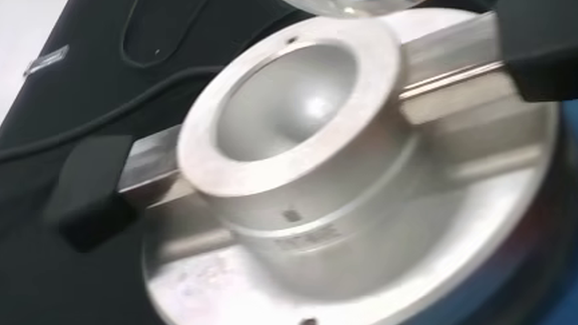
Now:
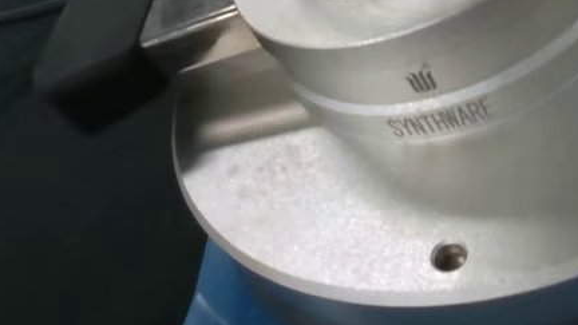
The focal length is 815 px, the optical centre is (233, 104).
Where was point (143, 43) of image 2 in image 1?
[120, 190]
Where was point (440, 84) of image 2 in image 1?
[303, 217]
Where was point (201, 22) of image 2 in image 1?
[158, 175]
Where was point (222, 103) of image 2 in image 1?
[176, 229]
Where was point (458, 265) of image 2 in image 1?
out of view
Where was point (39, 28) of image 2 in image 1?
[42, 160]
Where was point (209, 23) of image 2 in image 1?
[163, 176]
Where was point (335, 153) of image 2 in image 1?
[247, 262]
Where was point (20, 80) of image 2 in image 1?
[26, 206]
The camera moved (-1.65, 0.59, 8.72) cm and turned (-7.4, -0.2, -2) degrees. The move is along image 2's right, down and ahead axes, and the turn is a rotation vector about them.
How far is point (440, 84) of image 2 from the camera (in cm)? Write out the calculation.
Match in image 1: (303, 217)
Lens distortion: small
With the camera's turn undone = (303, 217) rotated by (7.4, 0.2, 2) degrees = (303, 113)
Shift in x = 303 − 440 = -137 px
Pixels from centre = 303 − 233 = 70 px
Depth = (focal length × move right − pixels from centre × move ahead) ÷ shift = (815 × (-1.65) − 70 × 8.72) ÷ (-137) = (-1344.75 − 610.4) ÷ (-137) = -1955.15 ÷ (-137) = 14.3 cm
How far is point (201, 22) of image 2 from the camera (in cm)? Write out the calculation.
Match in image 1: (158, 175)
Lens distortion: small
With the camera's turn undone = (158, 175) rotated by (7.4, 0.2, 2) degrees = (160, 67)
Shift in y = 67 − 22 = 45 px
Pixels from centre = 67 − 104 = -37 px
Depth = (focal length × move down − pixels from centre × move ahead) ÷ shift = (815 × 0.59 − (-37) × 8.72) ÷ 45 = (480.85 − (-322.64)) ÷ 45 = 803.49 ÷ 45 = 17.9 cm
